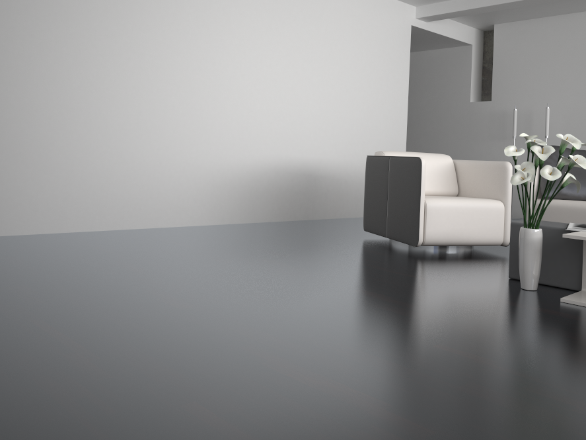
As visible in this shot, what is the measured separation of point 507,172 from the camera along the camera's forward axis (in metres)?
4.14

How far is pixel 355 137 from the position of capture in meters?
6.21

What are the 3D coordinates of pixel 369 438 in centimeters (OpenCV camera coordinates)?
(17, 48, 137)

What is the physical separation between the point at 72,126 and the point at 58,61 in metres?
0.47

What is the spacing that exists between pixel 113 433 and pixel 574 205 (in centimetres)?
405

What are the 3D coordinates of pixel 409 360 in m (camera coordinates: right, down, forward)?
(0.36, 0.43, 1.88)

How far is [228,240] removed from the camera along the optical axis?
13.9 feet

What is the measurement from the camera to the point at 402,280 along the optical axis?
3.11m

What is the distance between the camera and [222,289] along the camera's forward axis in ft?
8.90

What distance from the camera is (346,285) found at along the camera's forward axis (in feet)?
9.58

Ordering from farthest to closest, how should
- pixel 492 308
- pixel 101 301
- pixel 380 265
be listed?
pixel 380 265
pixel 492 308
pixel 101 301

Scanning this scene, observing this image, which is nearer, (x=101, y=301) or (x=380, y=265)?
(x=101, y=301)

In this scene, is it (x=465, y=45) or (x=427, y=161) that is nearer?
(x=427, y=161)

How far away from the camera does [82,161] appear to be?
4233 millimetres

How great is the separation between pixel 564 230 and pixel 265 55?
318 cm

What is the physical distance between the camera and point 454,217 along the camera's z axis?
158 inches

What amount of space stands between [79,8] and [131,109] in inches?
32.5

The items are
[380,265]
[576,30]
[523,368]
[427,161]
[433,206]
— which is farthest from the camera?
[576,30]

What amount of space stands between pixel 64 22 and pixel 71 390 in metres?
3.23

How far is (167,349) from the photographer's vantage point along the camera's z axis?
74.3 inches

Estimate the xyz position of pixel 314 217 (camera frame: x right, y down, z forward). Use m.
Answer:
(0.21, -0.03, 5.91)

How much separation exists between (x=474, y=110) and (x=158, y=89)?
15.5 ft

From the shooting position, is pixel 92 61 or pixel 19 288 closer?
pixel 19 288
